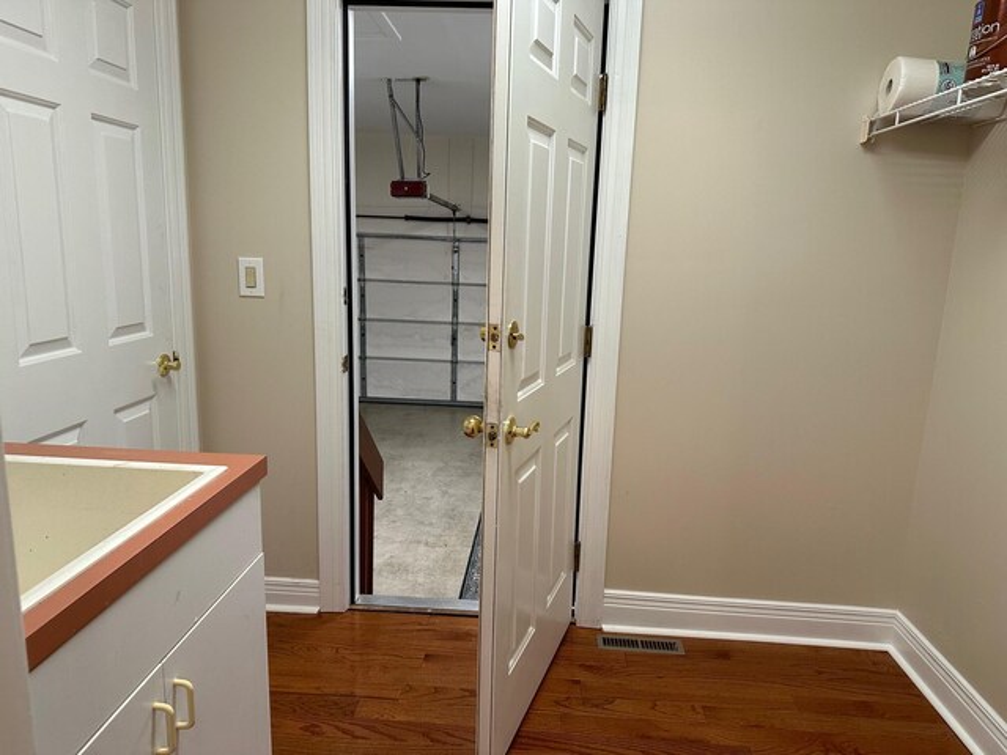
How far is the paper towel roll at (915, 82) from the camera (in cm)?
168.3
